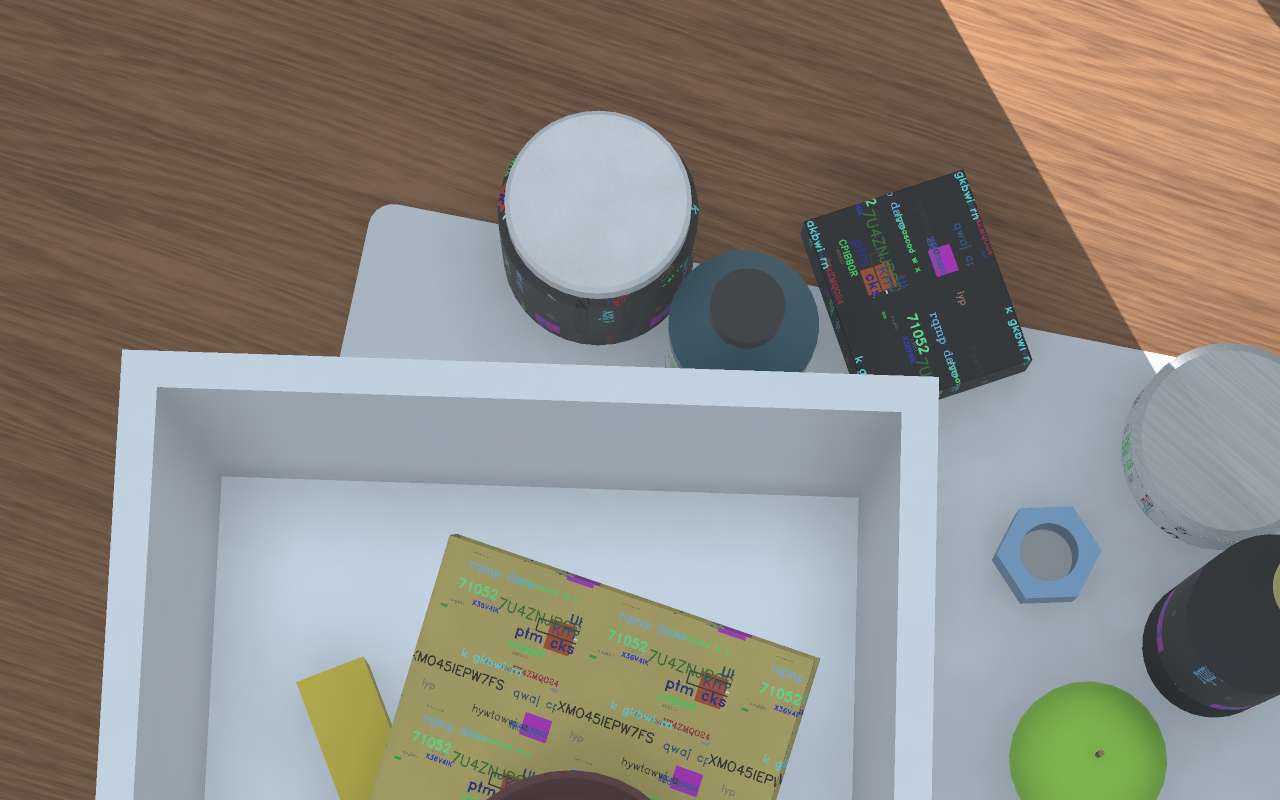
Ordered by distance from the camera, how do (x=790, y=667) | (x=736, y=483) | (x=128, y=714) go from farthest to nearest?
(x=736, y=483)
(x=790, y=667)
(x=128, y=714)

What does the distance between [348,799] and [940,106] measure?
0.398 m

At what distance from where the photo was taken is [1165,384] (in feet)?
4.774

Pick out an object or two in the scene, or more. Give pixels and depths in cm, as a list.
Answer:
- nut [1067, 530]: 146.0 cm
- bottle [742, 316]: 136.5 cm

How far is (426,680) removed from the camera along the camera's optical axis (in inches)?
54.83

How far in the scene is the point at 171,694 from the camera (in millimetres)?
1334

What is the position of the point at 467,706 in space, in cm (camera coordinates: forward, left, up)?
(138.8, 6.9, -12.3)

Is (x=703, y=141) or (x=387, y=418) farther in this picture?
(x=703, y=141)

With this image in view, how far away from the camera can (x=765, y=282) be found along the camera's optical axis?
1.367 metres

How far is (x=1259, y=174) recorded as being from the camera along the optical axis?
1.509 m

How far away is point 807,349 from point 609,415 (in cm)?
13.5

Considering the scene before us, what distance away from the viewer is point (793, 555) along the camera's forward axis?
1.473 m

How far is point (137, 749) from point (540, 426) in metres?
0.200

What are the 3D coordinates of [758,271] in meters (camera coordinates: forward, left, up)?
(1.368, -0.047, 0.051)

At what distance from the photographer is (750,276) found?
136.8 cm

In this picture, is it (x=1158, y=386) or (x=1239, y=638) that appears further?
(x=1158, y=386)

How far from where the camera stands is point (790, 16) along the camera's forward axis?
1.519 metres

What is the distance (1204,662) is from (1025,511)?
5.28 inches
